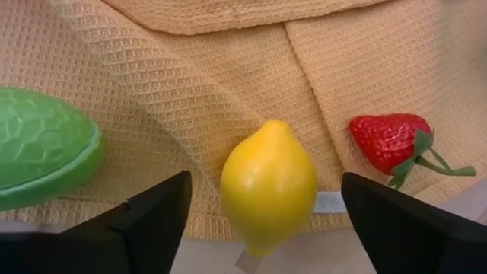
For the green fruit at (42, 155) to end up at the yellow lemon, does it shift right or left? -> right
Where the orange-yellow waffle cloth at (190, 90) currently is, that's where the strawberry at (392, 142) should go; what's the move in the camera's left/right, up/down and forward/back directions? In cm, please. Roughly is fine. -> 9 left; 2 up; 1 back
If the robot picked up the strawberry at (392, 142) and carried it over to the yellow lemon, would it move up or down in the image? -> down
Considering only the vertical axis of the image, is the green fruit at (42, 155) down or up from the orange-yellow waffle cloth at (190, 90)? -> down
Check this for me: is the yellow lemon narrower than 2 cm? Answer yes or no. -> No
